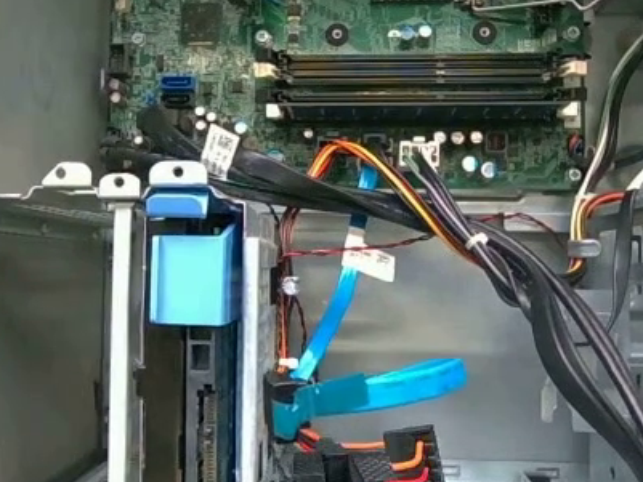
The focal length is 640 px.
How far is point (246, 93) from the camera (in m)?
0.329
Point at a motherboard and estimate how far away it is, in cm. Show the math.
Location: (302, 7)
Edge pixels: (113, 20), (584, 20)
Size in the image = 584 - 113 = 471 px
True size ≈ 24.2 cm
Distance from the camera = focal length · true size / size in the image = 640 · 24.2 / 471 = 32.9 cm
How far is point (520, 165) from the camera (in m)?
0.317
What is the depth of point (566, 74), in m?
0.301
